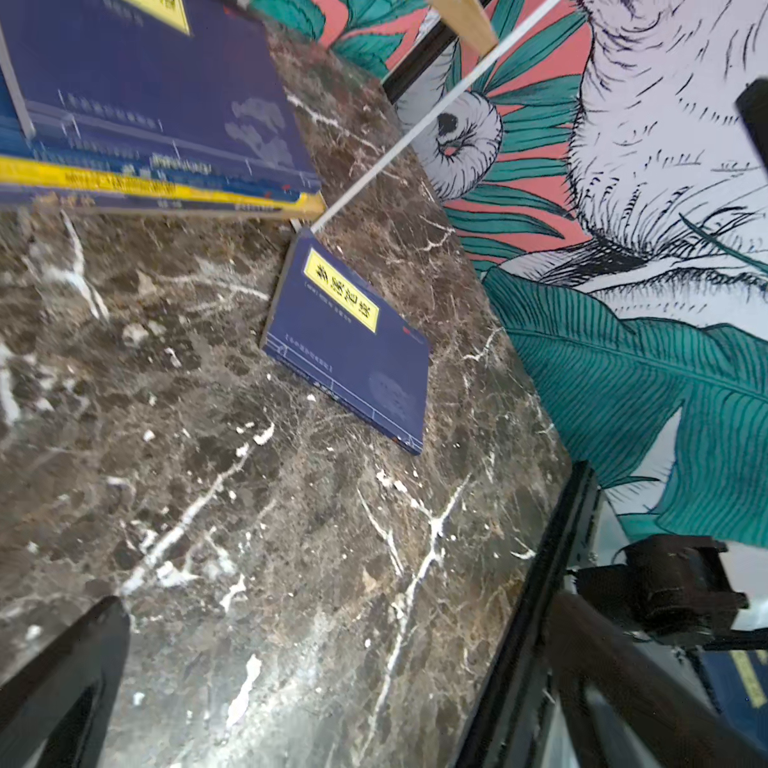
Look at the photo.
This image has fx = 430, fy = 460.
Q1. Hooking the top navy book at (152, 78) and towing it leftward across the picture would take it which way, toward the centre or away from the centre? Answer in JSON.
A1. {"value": "away from the centre"}

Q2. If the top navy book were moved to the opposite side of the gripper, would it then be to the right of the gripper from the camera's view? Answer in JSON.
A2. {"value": "yes"}

